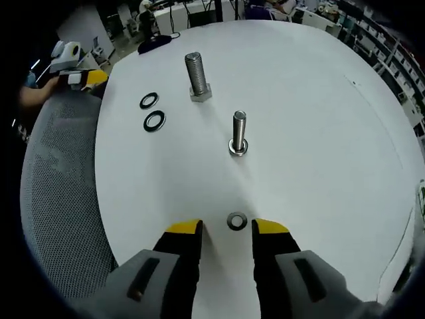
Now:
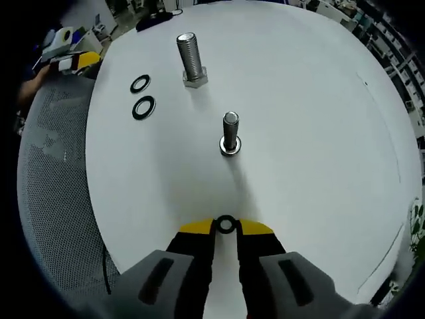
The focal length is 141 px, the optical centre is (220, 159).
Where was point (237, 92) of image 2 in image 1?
[238, 104]
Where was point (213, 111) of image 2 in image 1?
[219, 121]
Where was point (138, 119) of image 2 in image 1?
[149, 131]
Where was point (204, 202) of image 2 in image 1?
[216, 202]
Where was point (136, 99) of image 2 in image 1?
[146, 114]
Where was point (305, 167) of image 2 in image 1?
[306, 163]
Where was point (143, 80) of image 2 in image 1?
[152, 97]
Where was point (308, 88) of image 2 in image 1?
[301, 95]
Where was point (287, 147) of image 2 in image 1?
[287, 147]
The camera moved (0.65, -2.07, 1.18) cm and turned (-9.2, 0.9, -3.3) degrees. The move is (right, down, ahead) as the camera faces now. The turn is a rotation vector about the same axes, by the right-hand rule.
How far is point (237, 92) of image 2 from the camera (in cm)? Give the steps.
Same point in image 1: (238, 104)
Lens distortion: too large to triangulate
Estimated depth ≈ 15.0 cm
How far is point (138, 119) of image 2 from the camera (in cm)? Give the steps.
Same point in image 1: (149, 131)
Lens distortion: too large to triangulate
Estimated depth ≈ 14.8 cm
